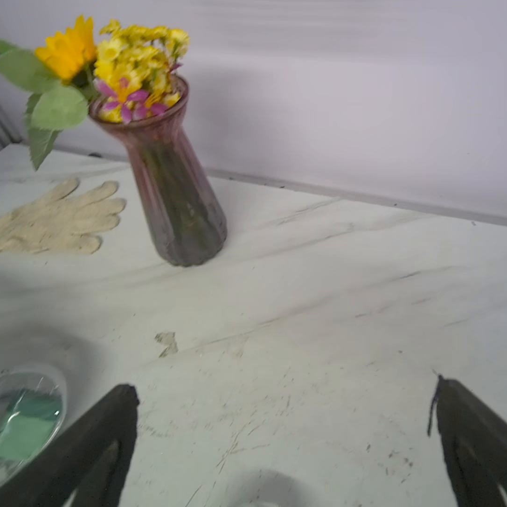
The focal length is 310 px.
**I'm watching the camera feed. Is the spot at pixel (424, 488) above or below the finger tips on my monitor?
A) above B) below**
B

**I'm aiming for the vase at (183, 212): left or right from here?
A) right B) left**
B

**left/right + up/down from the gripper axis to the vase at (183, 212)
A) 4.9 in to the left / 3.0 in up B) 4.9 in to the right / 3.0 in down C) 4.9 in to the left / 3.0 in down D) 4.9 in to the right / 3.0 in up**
C

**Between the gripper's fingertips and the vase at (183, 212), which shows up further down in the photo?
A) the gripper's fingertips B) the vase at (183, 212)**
A

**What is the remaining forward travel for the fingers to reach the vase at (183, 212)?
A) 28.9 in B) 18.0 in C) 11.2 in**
C

